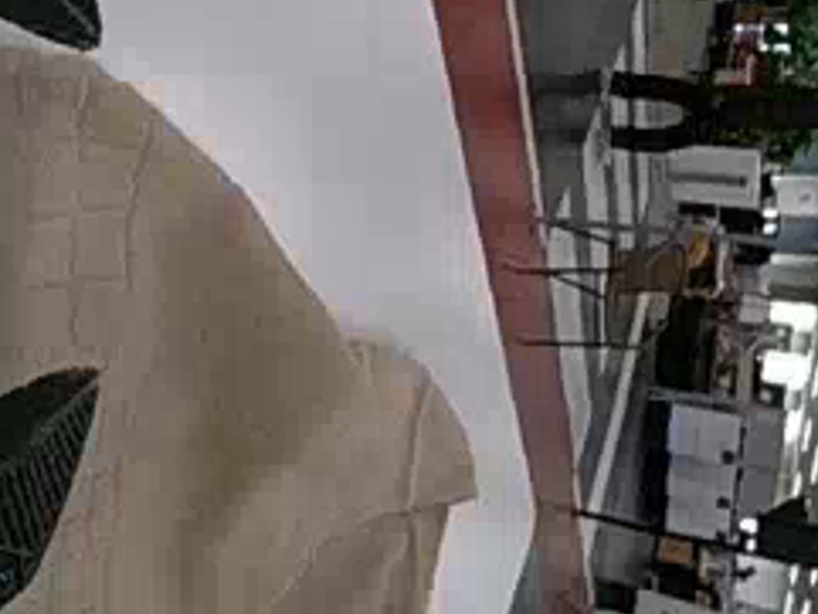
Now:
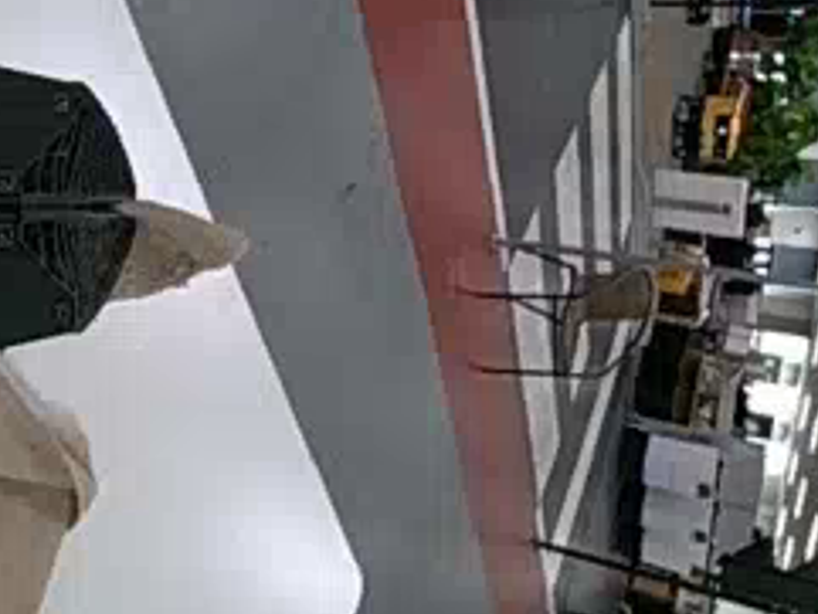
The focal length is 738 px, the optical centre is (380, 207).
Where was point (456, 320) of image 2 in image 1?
[507, 295]
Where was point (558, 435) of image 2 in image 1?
[590, 406]
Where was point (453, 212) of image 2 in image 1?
[499, 191]
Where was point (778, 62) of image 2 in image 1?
[782, 33]
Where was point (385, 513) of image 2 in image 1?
hidden
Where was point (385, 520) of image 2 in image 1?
hidden
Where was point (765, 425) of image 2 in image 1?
[777, 394]
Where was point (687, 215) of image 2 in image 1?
[703, 188]
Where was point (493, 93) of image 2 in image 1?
[530, 75]
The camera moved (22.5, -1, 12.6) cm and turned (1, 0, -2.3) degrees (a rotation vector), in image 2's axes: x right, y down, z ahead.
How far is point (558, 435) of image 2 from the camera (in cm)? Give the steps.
In image 1: (590, 406)
Lens distortion: small
Without the rotation = (590, 406) rotated by (-1, 0, 2.3) degrees = (583, 428)
Parallax in x = 583 - 558 = 25 px
Pixels from centre = 583 - 380 = 203 px
Depth = (focal length * move right - pixels from centre * move ahead) / parallax = (738 * 22.5 - 203 * 12.6) / 25 = (16605 - 2557.8) / 25 = 14047.2 / 25 = 561.9 cm
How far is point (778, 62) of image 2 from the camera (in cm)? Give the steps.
In image 1: (782, 33)
Lens distortion: small
Without the rotation = (782, 33) rotated by (-1, 0, 2.3) degrees = (787, 63)
Parallax in x = 787 - 778 = 9 px, too small to triangulate
Depth by eye ≈ 1134.3 cm
